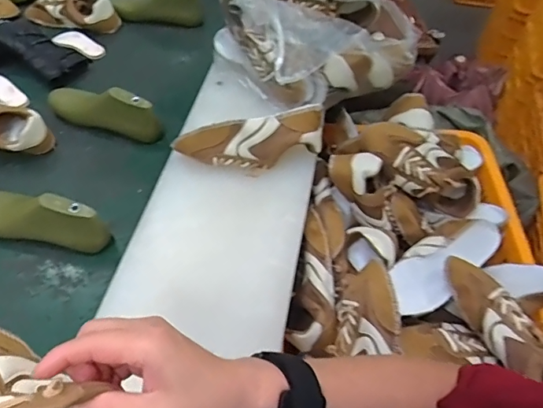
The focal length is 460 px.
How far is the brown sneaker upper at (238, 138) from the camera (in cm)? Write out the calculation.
Endpoints: (172, 148), (323, 119)
Real size: about 25.0 cm
Apparent size = sqrt((323 - 172)^2 + (148 - 119)^2) = 154 px
Depth = focal length * real size / apparent size = 460 * 25.0 / 154 = 74.7 cm
